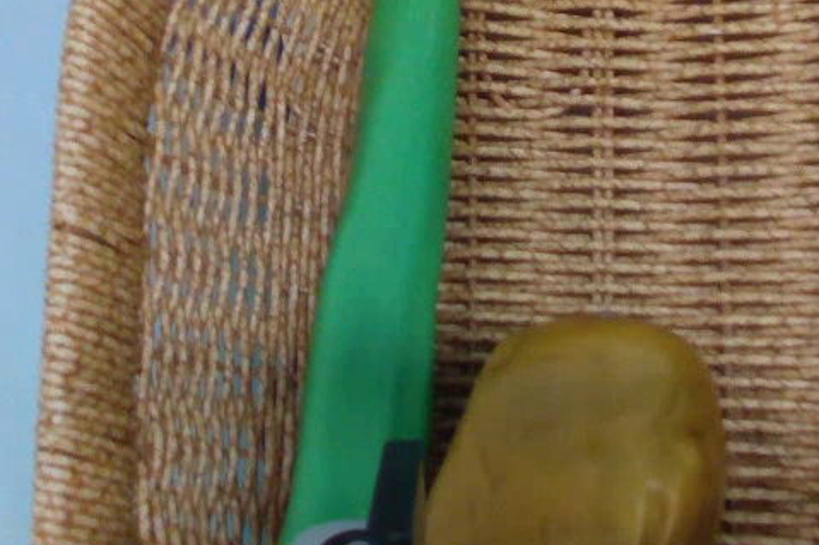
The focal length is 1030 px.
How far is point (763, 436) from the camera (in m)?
0.24
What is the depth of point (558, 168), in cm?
25.7
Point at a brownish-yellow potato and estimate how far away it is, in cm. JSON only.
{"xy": [590, 468], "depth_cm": 19.9}
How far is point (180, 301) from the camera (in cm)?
23.3
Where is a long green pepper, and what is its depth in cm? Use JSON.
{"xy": [380, 265], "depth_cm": 23.1}
